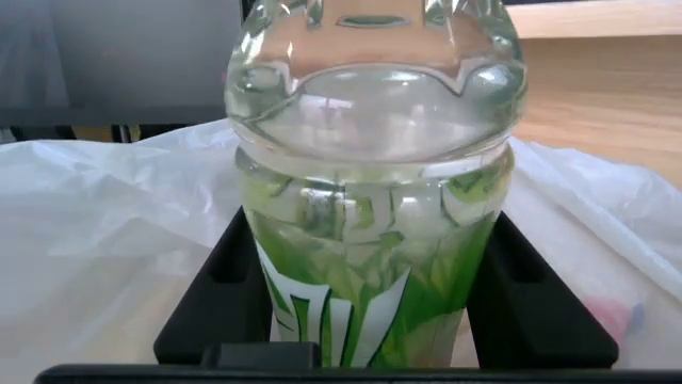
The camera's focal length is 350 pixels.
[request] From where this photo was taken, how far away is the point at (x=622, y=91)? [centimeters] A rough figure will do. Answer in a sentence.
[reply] Measured from the camera, the point at (x=622, y=91) is 29 cm away.
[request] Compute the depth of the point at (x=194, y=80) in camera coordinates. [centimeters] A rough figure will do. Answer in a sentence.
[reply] Along the camera's viewing axis, the point at (x=194, y=80) is 29 cm out.
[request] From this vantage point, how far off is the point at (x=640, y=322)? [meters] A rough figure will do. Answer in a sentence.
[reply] From the viewpoint of this photo, the point at (x=640, y=322) is 0.15 m away.
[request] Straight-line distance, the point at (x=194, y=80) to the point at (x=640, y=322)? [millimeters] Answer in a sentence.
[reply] The point at (x=640, y=322) lies at a distance from the point at (x=194, y=80) of about 327 mm.
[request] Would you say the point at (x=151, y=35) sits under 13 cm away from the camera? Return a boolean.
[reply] False
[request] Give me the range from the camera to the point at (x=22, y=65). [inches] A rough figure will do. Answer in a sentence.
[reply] From the viewpoint of this photo, the point at (x=22, y=65) is 12 in away.
